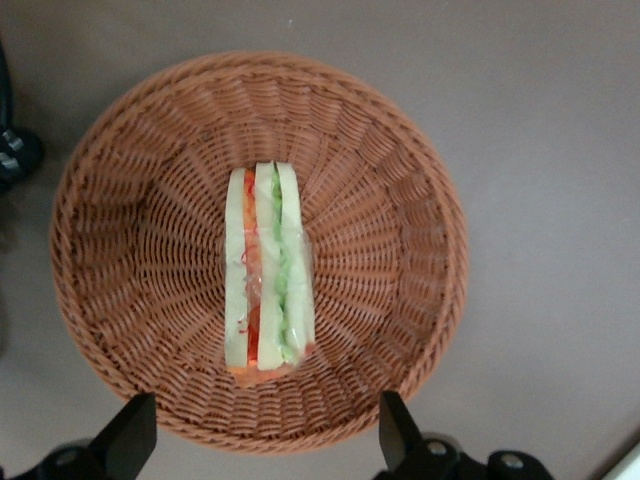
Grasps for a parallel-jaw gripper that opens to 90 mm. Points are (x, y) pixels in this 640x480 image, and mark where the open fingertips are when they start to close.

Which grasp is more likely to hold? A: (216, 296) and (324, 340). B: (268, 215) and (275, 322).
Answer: A

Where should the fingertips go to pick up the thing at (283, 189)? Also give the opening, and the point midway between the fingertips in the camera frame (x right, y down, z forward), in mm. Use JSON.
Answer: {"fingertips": [[217, 272], [327, 267]], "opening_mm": 77, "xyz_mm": [-35, 17, 272]}

